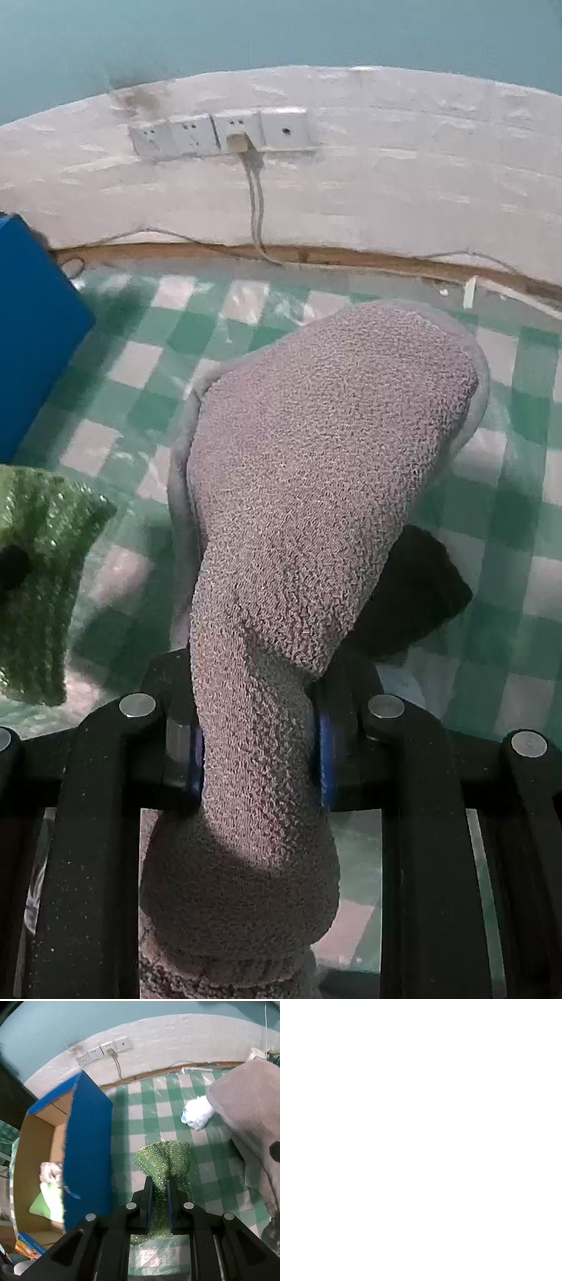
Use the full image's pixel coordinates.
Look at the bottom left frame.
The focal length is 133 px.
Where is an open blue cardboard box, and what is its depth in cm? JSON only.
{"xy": [87, 1141], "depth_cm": 16.6}
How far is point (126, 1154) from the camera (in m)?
0.231
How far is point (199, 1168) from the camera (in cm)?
22.3
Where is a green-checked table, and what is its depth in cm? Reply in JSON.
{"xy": [141, 1116], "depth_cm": 26.0}
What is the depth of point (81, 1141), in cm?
15.3
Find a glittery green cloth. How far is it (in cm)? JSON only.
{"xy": [164, 1158], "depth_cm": 12.4}
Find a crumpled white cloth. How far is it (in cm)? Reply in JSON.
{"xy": [198, 1116], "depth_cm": 21.4}
